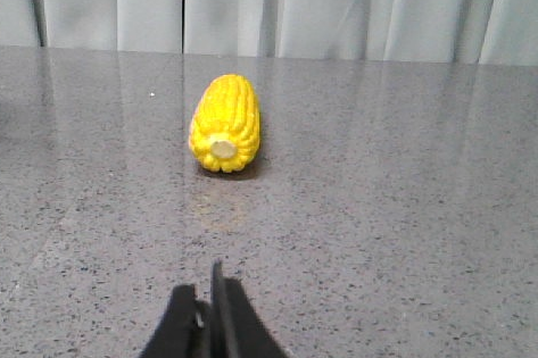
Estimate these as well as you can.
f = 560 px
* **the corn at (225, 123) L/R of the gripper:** right
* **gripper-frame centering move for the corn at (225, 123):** 0.6 in right / 1.3 in down
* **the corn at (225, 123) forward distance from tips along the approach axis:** 10.8 in
